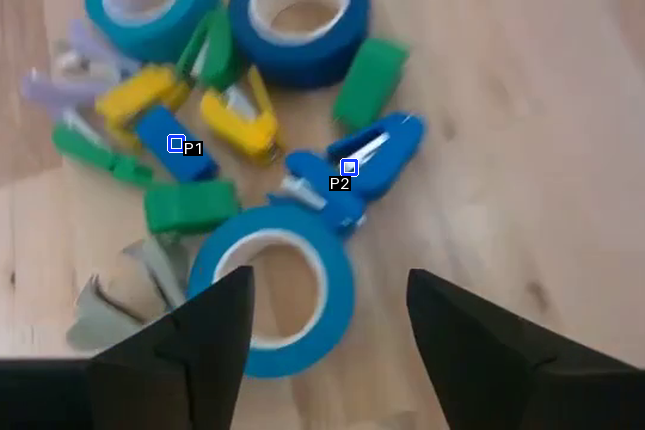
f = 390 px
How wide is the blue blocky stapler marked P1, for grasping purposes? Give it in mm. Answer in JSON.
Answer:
{"result_mm": 17}
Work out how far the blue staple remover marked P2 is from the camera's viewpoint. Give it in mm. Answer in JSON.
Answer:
{"result_mm": 155}
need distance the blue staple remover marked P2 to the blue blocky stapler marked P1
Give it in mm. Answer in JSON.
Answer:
{"result_mm": 74}
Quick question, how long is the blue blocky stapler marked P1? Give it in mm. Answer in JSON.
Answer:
{"result_mm": 38}
